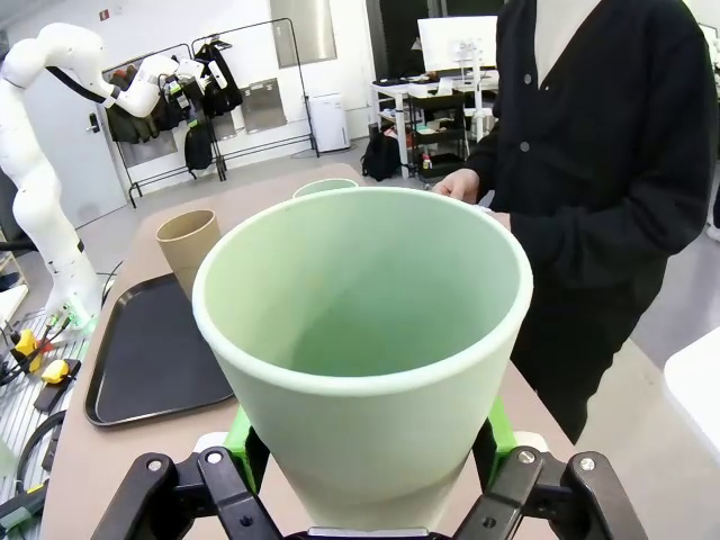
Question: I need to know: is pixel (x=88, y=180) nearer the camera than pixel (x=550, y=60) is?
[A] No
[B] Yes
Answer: [A] No

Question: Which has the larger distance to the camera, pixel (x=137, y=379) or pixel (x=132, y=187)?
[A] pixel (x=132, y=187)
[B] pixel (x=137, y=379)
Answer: [A] pixel (x=132, y=187)

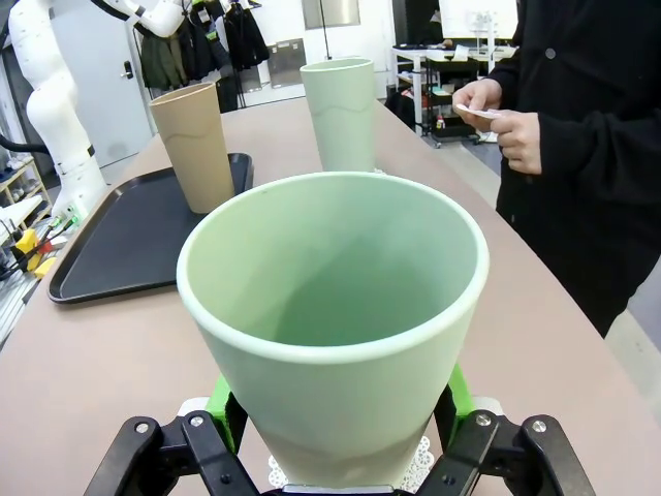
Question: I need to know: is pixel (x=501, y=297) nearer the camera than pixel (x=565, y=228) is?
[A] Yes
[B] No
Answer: [A] Yes

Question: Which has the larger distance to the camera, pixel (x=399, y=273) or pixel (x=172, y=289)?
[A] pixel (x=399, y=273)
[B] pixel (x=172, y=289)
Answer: [B] pixel (x=172, y=289)

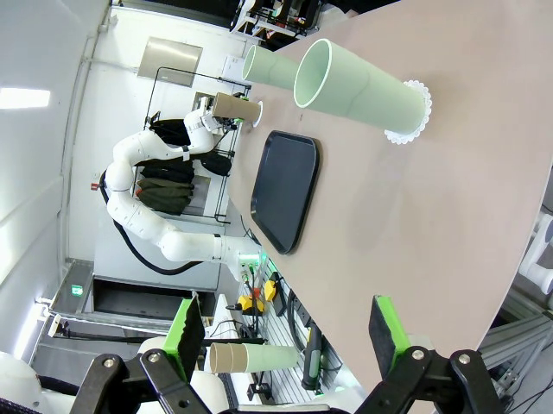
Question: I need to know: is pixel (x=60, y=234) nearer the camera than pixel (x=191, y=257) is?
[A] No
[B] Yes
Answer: [A] No

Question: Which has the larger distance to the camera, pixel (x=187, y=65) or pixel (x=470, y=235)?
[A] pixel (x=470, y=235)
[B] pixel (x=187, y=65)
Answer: [B] pixel (x=187, y=65)

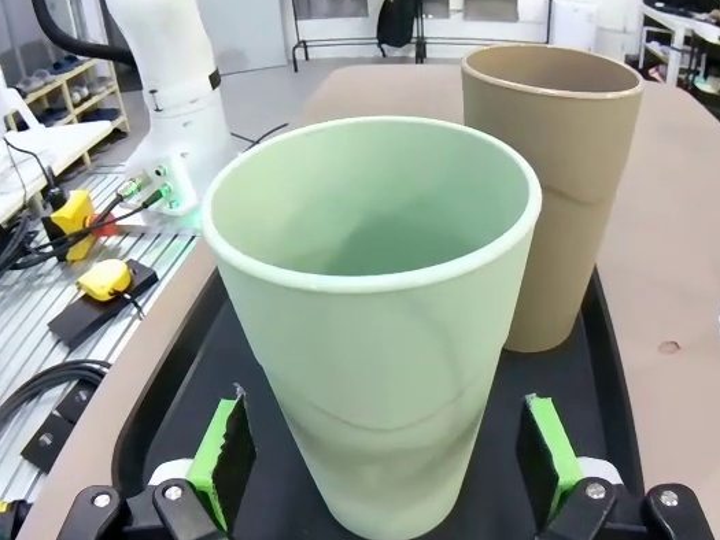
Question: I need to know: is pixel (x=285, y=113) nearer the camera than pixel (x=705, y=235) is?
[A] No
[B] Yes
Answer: [A] No

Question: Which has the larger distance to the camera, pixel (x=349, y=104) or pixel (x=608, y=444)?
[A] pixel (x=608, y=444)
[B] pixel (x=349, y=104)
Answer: [B] pixel (x=349, y=104)

